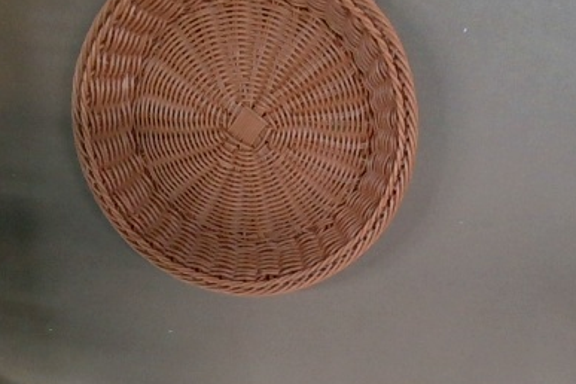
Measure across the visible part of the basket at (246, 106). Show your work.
True span ~ 28.9 cm
Edge pixels: (73, 116), (416, 116)
Apparent span = 416 - 73 = 343 px
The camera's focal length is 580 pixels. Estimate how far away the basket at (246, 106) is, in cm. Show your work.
Distance from the camera = focal length * true span / apparent span = 580 * 28.9 / 343 = 48.9 cm
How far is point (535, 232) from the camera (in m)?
0.540
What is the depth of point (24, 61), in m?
0.530
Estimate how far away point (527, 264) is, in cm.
55.1
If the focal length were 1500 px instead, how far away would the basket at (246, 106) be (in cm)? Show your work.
Distance from the camera = focal length * true span / apparent span = 1500 * 28.9 / 343 = 126.4 cm
